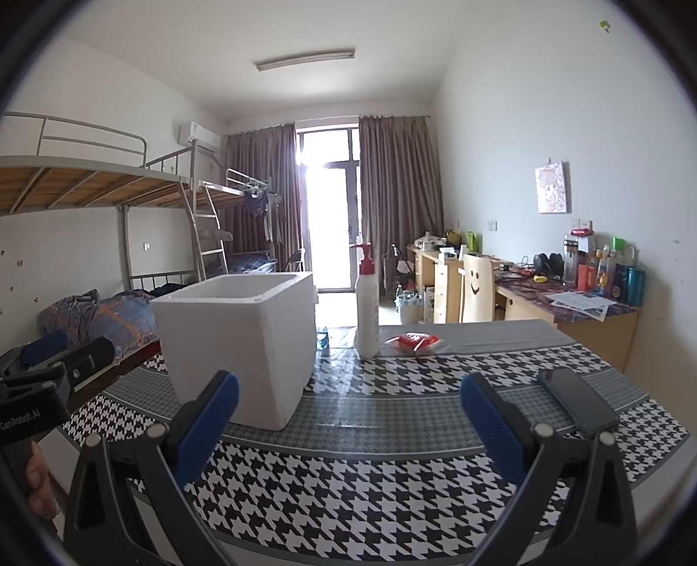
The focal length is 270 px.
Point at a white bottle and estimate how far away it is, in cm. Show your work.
Position in the image: (366, 313)
Endpoints: (367, 244), (367, 359)
Size in the image = 359 - 244 = 115 px
True size ≈ 20.1 cm
Depth = focal length × true size / size in the image = 270 × 20.1 / 115 = 47.2 cm
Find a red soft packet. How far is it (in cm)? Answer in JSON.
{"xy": [414, 342], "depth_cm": 47.2}
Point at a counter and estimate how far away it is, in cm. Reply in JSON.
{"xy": [348, 501], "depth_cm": 18.6}
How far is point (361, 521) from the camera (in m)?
0.163
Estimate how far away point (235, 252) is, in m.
3.973
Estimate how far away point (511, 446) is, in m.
0.061
